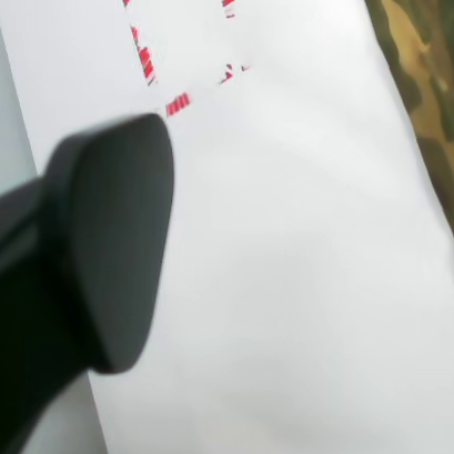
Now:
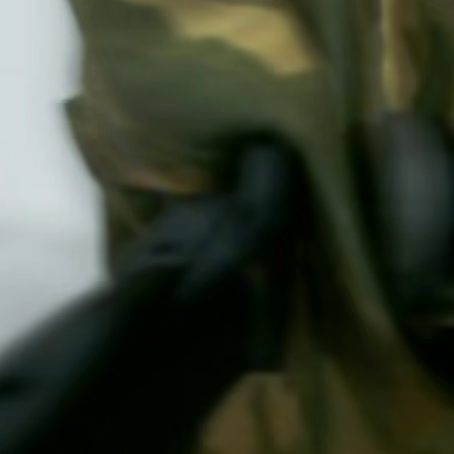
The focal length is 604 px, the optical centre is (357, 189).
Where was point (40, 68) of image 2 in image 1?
[371, 341]
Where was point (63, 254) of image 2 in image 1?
out of view
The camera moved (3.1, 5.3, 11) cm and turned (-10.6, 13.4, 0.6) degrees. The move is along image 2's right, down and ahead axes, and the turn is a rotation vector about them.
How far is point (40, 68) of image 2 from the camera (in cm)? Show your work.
In image 1: (371, 341)
Lens distortion: small
Without the rotation = (371, 341) rotated by (10.6, -13.4, -0.6) degrees = (230, 228)
Parallax in x = 230 - 40 = 190 px
Pixels from centre = 230 - 357 = -127 px
Depth = (focal length · move right - pixels from centre · move ahead) / parallax = (604 · 3.1 - (-127) · 11) / 190 = (1872.4 - (-1397)) / 190 = 3269.4 / 190 = 17.2 cm
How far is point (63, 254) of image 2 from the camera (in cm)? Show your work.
In image 1: out of view, so can't triangulate
Estimated depth ≈ 18.6 cm
